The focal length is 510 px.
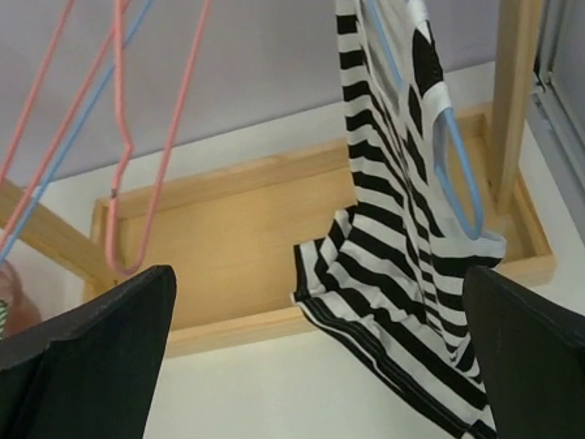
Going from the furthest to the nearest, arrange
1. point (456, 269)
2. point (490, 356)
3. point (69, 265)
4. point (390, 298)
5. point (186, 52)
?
point (186, 52), point (69, 265), point (390, 298), point (456, 269), point (490, 356)

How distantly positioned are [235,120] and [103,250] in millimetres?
275

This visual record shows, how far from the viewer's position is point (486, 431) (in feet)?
1.661

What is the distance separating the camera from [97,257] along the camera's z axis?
670 mm

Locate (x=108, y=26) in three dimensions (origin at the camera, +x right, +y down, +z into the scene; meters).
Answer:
(-0.222, -0.234, 0.626)

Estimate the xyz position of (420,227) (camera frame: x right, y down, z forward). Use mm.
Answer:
(88, 5, 348)

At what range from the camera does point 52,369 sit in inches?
3.40

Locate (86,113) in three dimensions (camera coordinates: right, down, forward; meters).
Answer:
(-0.230, -0.118, 0.581)

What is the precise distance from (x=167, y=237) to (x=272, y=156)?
19.2cm

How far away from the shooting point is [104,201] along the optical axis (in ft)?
2.444

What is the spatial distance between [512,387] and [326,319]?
46.6cm

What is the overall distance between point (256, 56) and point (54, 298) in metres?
0.447

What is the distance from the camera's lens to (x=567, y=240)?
0.586 meters

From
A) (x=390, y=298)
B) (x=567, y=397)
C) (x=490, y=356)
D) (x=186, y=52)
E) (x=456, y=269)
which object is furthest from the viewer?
(x=186, y=52)

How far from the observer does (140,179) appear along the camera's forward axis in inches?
32.22

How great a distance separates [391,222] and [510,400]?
19.97 inches

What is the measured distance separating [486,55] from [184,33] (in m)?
0.433

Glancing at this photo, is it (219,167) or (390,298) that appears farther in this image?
(219,167)

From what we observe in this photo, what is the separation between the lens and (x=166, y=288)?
147 mm

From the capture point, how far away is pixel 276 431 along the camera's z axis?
1.880 ft

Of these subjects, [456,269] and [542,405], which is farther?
[456,269]

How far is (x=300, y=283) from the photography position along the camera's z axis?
2.110ft
